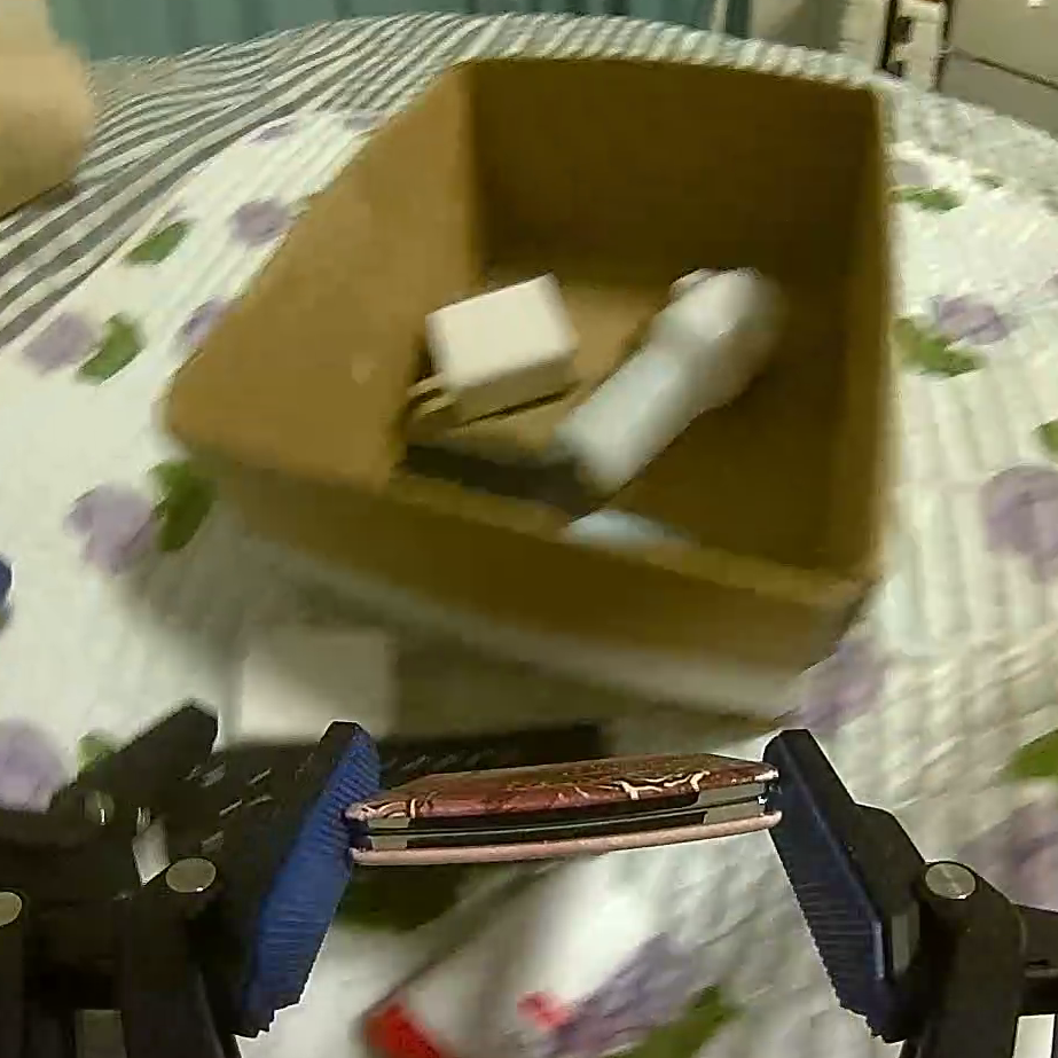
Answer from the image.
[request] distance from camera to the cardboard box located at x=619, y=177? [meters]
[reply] ~0.292 meters
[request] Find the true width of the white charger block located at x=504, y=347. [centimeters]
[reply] ~5.8 centimeters
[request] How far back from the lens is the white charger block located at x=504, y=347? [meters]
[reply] ~0.273 meters
